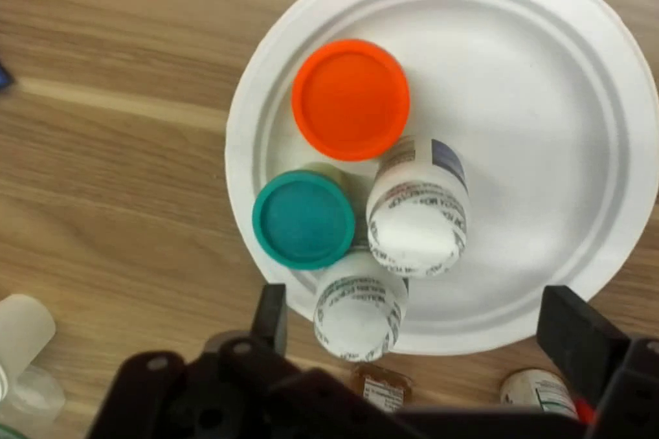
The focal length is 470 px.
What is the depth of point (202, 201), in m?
0.30
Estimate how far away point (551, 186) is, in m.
0.26
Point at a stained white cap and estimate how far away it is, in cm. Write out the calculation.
Pixel: (416, 217)
Edges: (369, 229), (466, 229)
Apparent size = 466 − 369 = 97 px
True size ≈ 3.9 cm
Depth = focal length × true size ÷ apparent size = 470 × 3.9 ÷ 97 = 18.9 cm
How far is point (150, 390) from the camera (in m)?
0.10
